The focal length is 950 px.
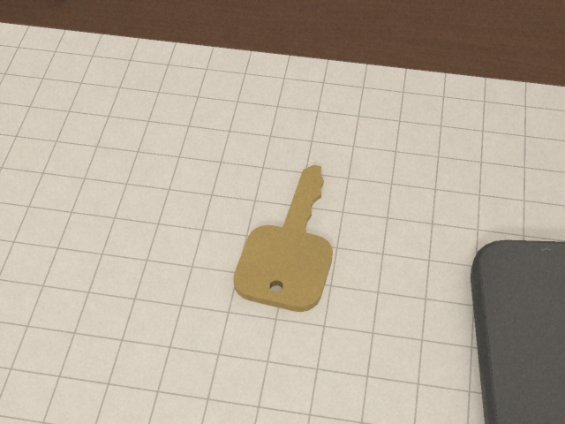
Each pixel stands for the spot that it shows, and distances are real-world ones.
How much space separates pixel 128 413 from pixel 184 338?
0.088ft

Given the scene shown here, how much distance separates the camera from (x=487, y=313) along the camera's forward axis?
0.265m

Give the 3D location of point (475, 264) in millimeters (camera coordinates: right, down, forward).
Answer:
(56, 15, 277)

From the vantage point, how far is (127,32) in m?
1.669

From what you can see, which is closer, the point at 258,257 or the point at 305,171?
the point at 258,257

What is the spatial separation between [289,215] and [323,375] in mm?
55

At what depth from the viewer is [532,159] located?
0.311m

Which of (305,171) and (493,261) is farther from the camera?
(305,171)

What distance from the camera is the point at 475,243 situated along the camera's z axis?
290 millimetres

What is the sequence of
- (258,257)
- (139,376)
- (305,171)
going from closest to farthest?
(139,376), (258,257), (305,171)

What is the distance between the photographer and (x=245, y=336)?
0.270 metres

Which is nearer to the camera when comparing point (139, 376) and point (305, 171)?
point (139, 376)

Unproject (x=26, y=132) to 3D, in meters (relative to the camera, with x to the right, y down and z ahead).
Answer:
(-0.087, -0.027, 0.319)

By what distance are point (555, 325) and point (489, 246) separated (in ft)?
0.102

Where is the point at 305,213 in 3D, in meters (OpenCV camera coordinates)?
(0.007, 0.000, 0.295)

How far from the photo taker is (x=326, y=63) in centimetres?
34.0

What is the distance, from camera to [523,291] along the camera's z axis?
27.0 centimetres

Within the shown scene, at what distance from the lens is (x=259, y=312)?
0.904ft

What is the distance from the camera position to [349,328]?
272 millimetres

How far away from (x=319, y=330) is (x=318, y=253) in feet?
0.084

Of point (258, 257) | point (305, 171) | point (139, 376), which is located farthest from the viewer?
point (305, 171)

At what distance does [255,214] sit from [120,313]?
53 mm

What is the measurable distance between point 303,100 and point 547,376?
129mm
